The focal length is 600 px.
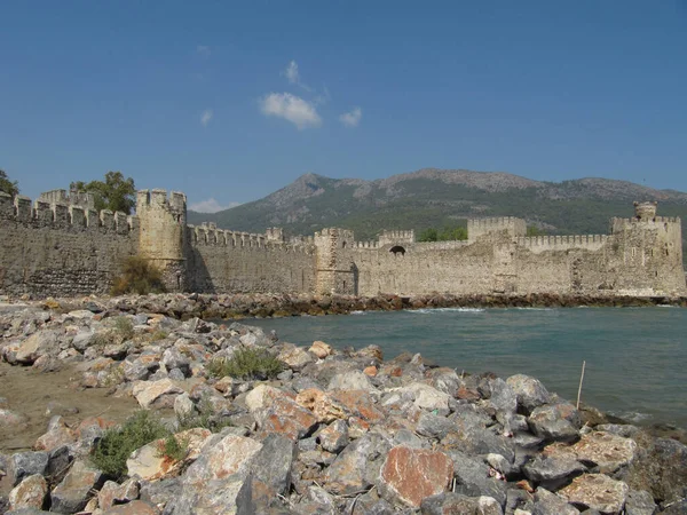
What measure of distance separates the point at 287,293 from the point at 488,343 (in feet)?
52.1

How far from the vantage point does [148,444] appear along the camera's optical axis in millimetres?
4449

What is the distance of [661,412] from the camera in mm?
7422

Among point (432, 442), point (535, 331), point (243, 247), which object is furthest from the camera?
point (243, 247)

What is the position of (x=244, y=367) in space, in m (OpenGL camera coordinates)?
(-1.17, -1.30, -7.04)

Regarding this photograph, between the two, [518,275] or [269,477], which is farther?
[518,275]

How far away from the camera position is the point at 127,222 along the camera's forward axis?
19656 mm

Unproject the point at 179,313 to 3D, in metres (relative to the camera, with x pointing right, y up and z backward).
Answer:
(-4.95, -1.67, -18.00)

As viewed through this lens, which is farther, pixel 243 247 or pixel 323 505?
pixel 243 247

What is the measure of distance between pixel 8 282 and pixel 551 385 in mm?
13351

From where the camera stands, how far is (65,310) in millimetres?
12945

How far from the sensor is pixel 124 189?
29.8 m

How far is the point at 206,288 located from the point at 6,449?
19.3 m

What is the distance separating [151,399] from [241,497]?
2.74 m

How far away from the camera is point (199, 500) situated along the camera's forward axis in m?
3.58

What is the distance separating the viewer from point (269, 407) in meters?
5.04

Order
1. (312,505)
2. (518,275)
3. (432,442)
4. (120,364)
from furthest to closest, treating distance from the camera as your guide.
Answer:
(518,275)
(120,364)
(432,442)
(312,505)

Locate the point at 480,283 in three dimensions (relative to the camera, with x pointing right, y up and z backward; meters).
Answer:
(8.45, -1.59, -36.88)

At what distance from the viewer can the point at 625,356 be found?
12570mm

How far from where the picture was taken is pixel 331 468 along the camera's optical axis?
4.30 meters

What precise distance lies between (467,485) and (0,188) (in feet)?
81.7

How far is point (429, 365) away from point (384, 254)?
2785 centimetres

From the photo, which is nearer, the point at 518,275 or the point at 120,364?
the point at 120,364
